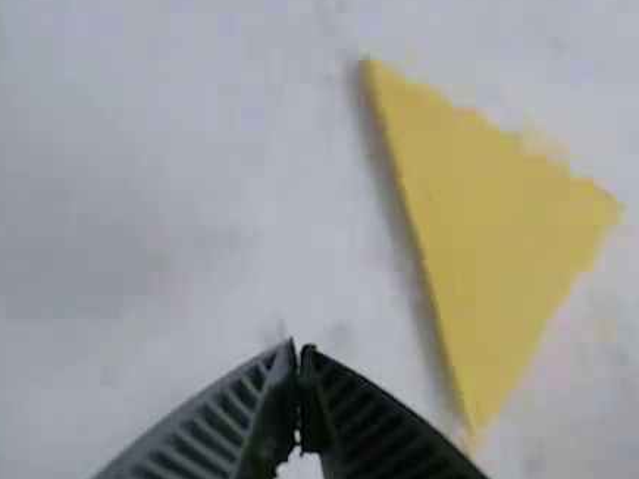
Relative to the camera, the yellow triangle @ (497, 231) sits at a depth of 6.5 in.
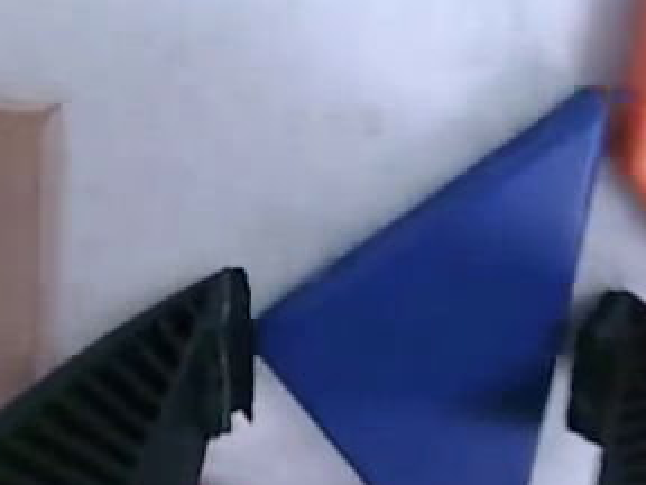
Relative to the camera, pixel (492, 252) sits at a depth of 4.4 in.
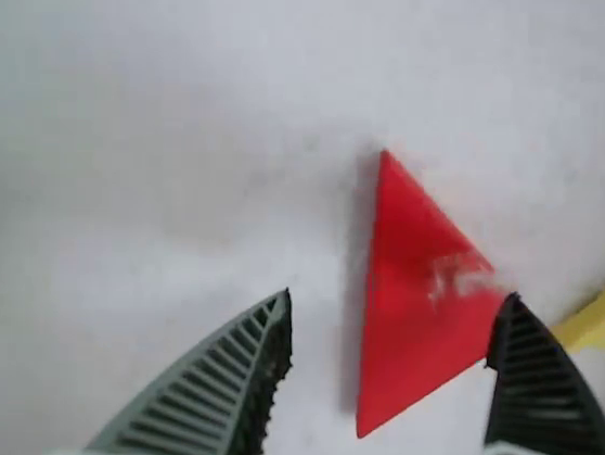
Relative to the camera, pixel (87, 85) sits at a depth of 5.1 in.
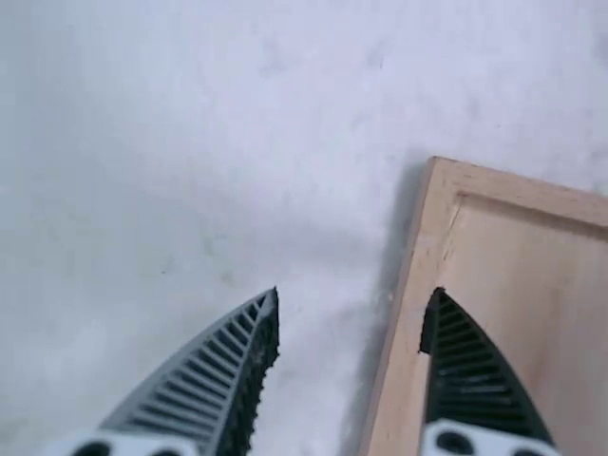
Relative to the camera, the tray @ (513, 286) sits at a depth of 5.8 in.
